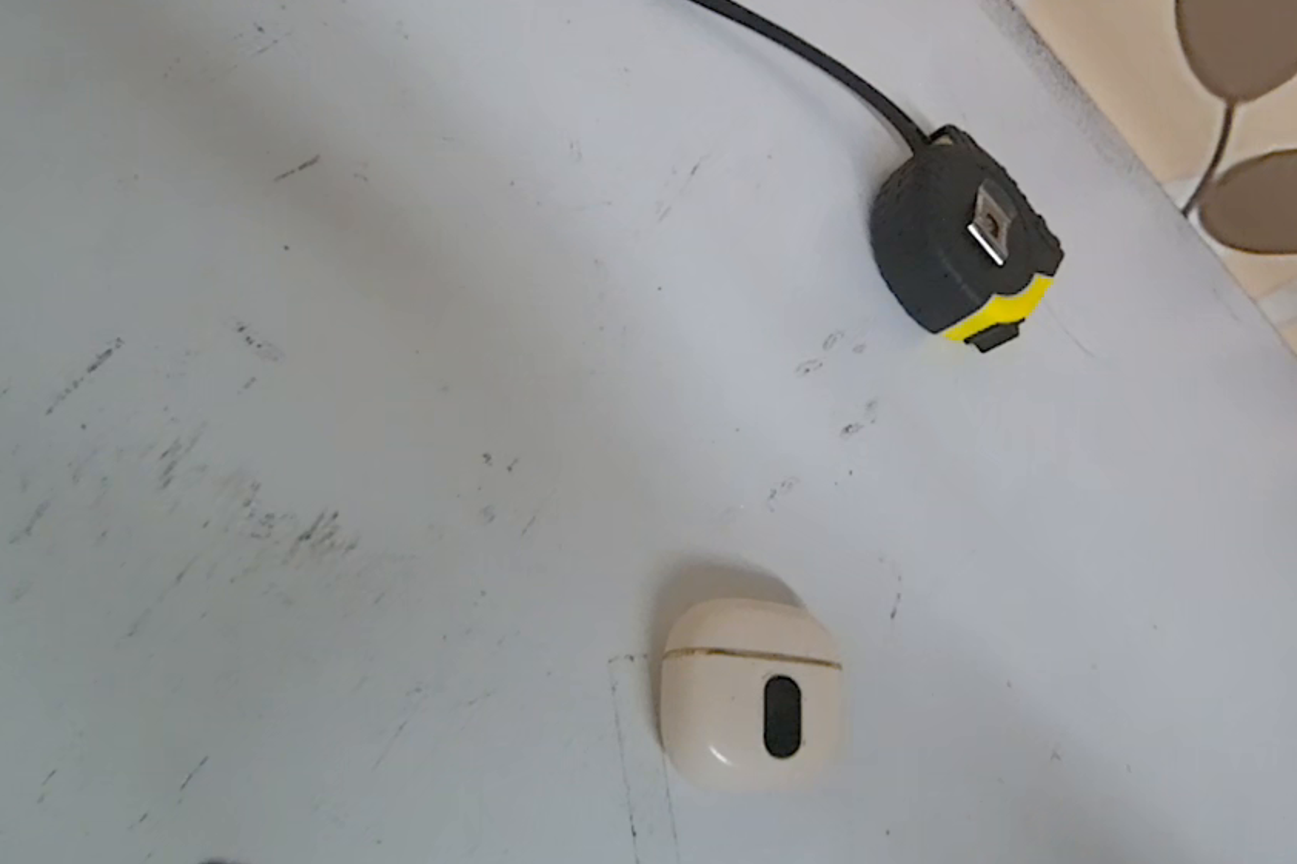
> please estimate depth for the cream charging case
(Unit: inches)
10.6
> will need to grip the cream charging case, how wide is it
(Unit: inches)
2.0
